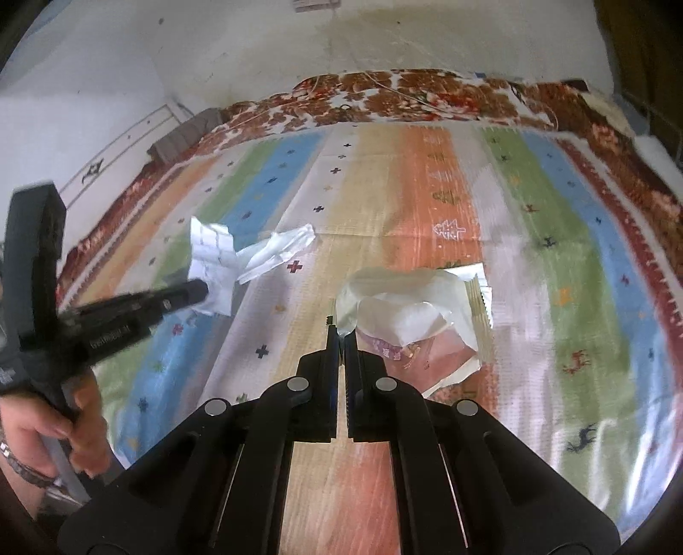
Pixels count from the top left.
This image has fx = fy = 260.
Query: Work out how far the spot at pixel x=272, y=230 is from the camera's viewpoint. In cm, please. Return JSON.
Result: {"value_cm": 39.5}
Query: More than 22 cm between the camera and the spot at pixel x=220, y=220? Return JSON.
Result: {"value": true}
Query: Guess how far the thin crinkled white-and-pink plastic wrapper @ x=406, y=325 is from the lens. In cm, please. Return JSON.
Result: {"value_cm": 10.9}
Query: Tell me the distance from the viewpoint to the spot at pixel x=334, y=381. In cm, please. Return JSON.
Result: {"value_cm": 8.2}
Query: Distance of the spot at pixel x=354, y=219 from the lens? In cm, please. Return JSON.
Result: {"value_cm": 37.1}
